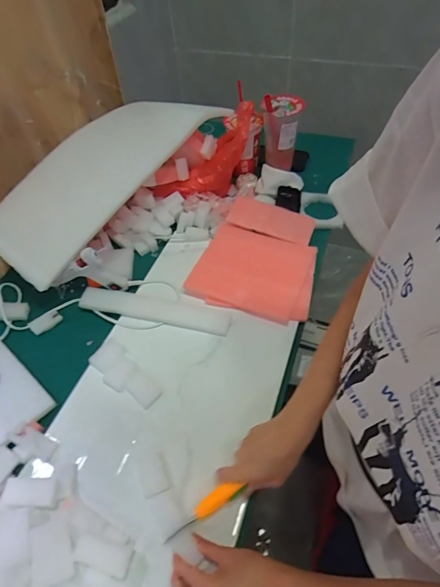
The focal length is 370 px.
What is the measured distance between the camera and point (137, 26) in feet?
3.759

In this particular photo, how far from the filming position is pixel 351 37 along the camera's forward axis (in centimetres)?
110.3

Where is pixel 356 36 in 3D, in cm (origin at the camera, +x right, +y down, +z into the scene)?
(41.5, -78.0, 109.9)

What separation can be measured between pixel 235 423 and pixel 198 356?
120 millimetres

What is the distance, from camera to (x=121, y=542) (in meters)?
0.443

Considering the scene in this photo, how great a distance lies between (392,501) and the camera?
0.305 metres

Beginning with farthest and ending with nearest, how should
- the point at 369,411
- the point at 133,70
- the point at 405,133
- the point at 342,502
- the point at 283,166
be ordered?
the point at 133,70
the point at 283,166
the point at 342,502
the point at 369,411
the point at 405,133

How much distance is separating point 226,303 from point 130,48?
0.973 meters

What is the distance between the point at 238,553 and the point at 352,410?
21.7cm

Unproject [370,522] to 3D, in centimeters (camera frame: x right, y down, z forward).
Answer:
(16.5, 25.0, 41.0)

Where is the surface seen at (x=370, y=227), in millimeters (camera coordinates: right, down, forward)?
(136, -59, 330)

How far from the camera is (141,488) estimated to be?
48.3cm

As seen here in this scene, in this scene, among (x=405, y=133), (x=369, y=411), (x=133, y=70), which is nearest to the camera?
(x=405, y=133)

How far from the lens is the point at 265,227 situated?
2.412ft

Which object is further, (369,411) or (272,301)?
(272,301)

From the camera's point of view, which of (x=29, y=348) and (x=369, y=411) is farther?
(x=29, y=348)

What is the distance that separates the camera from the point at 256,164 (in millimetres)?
871

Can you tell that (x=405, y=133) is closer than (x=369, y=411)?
Yes

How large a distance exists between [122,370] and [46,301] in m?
0.221

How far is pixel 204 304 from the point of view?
2.153 ft

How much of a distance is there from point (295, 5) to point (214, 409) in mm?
1176

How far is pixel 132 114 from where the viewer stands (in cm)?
72.9
